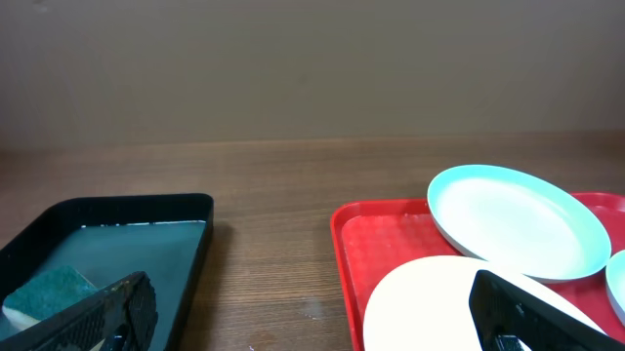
If this photo were mirrored side-to-side, on which side of centre would the sponge at pixel 60,287 be: left or right?
[A] right
[B] left
Answer: A
Sharing only one half of the picture, right or left, which half would mostly leave out the smeared white plate at pixel 417,313?
[A] right
[B] left
Answer: B
